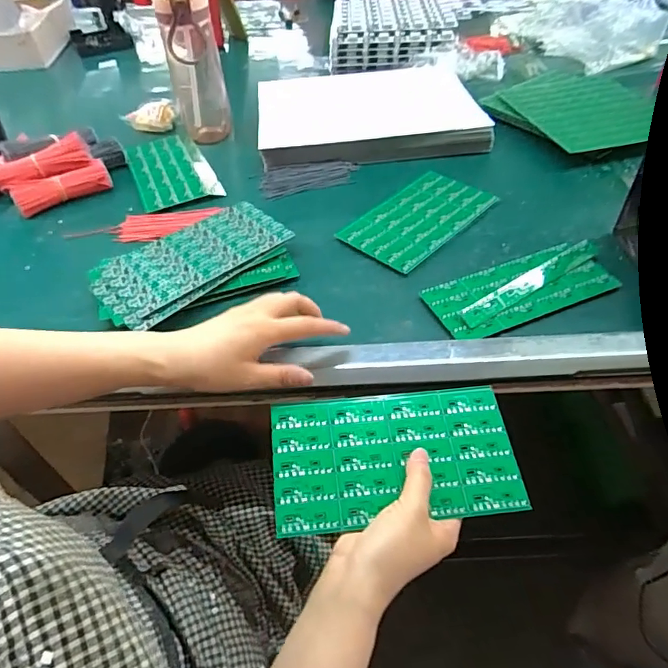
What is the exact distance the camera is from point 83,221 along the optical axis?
0.629 meters

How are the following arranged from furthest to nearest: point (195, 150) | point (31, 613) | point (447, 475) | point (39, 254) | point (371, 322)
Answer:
1. point (195, 150)
2. point (39, 254)
3. point (371, 322)
4. point (447, 475)
5. point (31, 613)

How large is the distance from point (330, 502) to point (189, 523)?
0.176 meters

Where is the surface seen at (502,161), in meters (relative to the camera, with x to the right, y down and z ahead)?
(0.235, -0.241, 0.683)

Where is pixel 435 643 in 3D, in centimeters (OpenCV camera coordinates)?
(19.0, 57.6, 91.5)

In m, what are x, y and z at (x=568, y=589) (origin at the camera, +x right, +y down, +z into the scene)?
(0.444, 0.485, 0.930)

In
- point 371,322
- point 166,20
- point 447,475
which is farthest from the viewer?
point 166,20

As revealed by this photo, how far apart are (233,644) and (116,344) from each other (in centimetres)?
26.5

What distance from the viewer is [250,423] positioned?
39.37 inches

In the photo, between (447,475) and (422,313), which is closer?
(447,475)

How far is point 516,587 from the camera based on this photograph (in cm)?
95.7

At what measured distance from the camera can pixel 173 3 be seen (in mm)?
612

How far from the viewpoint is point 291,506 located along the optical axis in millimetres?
368

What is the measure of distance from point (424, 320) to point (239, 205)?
26.9 centimetres

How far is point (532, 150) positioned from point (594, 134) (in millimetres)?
82

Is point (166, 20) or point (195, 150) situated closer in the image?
point (166, 20)

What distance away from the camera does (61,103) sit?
1.074 meters

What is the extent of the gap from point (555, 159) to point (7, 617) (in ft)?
2.406

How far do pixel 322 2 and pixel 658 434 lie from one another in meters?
1.189

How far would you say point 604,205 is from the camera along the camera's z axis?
1.946 ft

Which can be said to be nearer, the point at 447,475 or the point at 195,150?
the point at 447,475

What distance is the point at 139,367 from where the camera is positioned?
0.369 metres

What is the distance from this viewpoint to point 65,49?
40.77 inches
